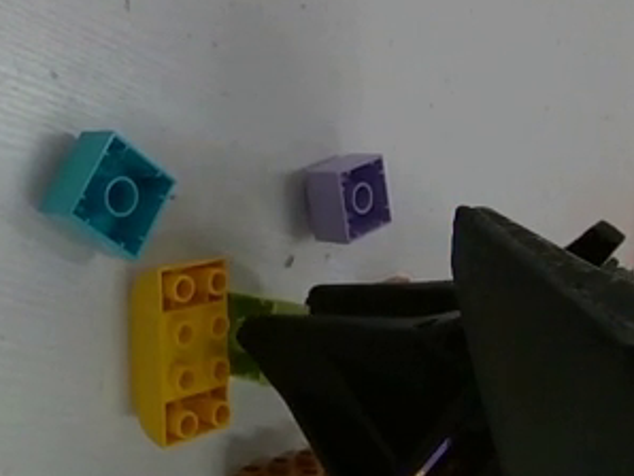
Prompt: Is it false that the teal lego @ (x=109, y=192) sits left of the photo's centre? Answer in JSON.
Response: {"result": "no"}

Prompt: To place a cup beside the yellow lego @ (x=179, y=319) on the side away from the purple lego @ (x=345, y=185), should it go right or left of the yellow lego @ (x=179, y=319) in the image? Answer in JSON.
Response: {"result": "left"}

Prompt: Suppose the image were accidentally flipped left-to-right. On which side of centre would the yellow lego @ (x=179, y=319) then be, left or right? Answer in JSON.
Response: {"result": "right"}

Prompt: If this photo were flipped left-to-right, would the teal lego @ (x=109, y=192) appear to the right or left of the purple lego @ (x=345, y=185)? Answer in JSON.
Response: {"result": "right"}

